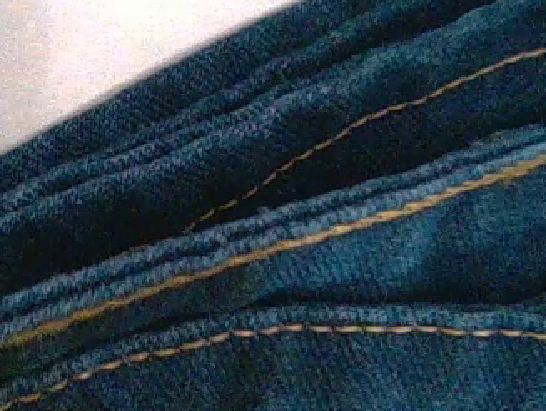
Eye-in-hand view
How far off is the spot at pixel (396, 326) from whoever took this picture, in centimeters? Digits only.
8.8
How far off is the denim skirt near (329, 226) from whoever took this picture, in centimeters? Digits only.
8.4
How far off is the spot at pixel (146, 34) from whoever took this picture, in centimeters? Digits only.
8.9
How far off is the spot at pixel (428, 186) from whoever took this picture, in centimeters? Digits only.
8.8
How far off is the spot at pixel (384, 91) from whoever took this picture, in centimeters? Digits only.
9.3
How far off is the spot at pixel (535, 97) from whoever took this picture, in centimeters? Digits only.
10.2
